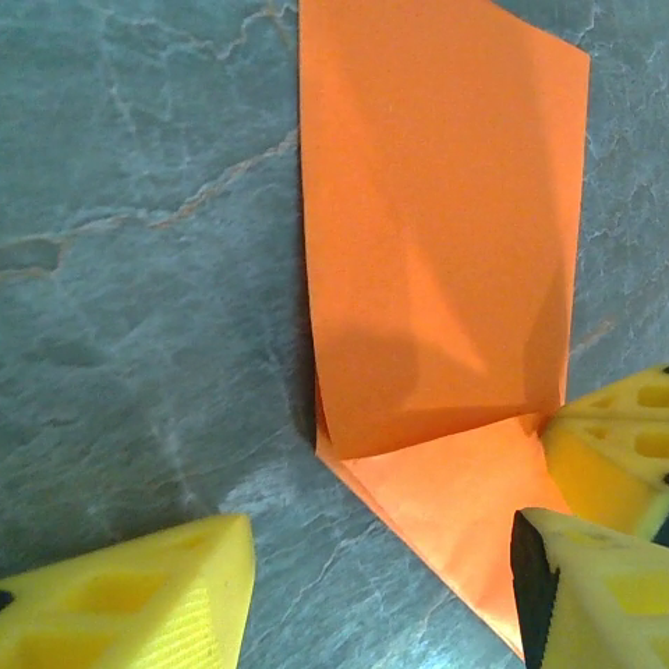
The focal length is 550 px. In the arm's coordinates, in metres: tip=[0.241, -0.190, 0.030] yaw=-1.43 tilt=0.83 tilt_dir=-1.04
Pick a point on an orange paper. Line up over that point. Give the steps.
Orange paper: at (443, 108)
Where the gripper would land: (307, 500)
Offset right in the image ≈ 0.040 m
Offset up in the image ≈ 0.079 m
Image right, in the arm's axes = (cos(yaw), sin(yaw)) = (cos(-1.43), sin(-1.43)) = (0.140, -0.990)
Image up, in the arm's axes = (-sin(yaw), cos(yaw)) = (0.990, 0.140)
Move = offset right × image right + offset up × image up = 0.040 × (0.140, -0.990) + 0.079 × (0.990, 0.140) = (0.084, -0.029) m
Goal = tip + move = (0.241, -0.190) + (0.084, -0.029) = (0.325, -0.219) m
Length of the move = √(0.084² + (-0.029)²) = 0.089 m
Lined up before moving (within 0.02 m)? 0.089 ≥ 0.02, so no
